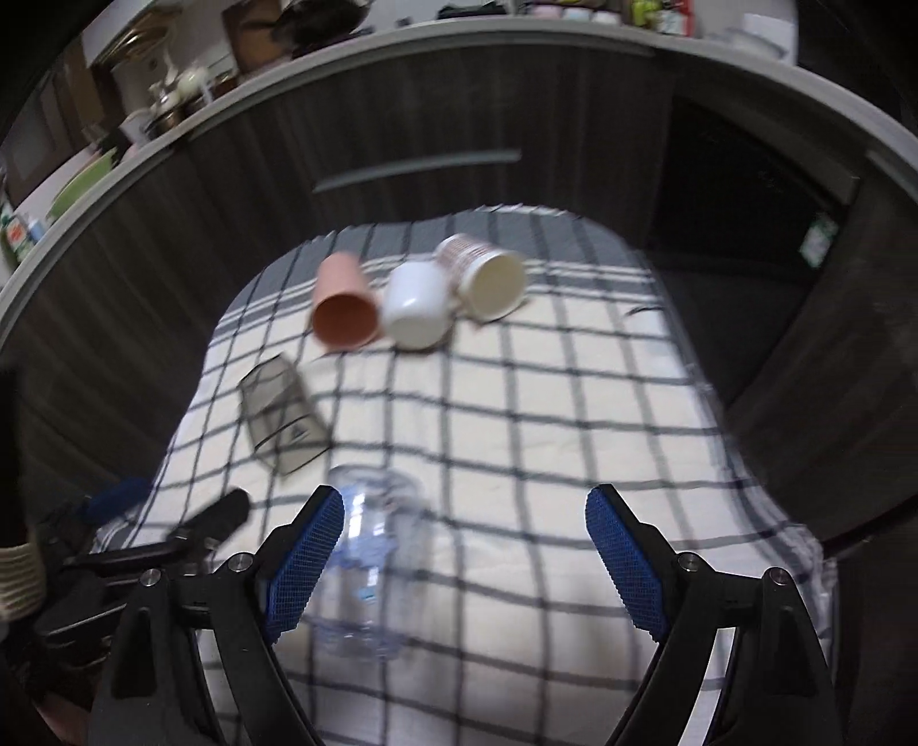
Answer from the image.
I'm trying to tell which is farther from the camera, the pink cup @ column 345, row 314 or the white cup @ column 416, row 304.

The pink cup.

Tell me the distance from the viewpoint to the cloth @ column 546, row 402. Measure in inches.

~11.7 in.

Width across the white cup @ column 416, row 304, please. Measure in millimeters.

~62 mm.

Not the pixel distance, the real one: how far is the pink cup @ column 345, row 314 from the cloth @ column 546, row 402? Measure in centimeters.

~22.4 cm.

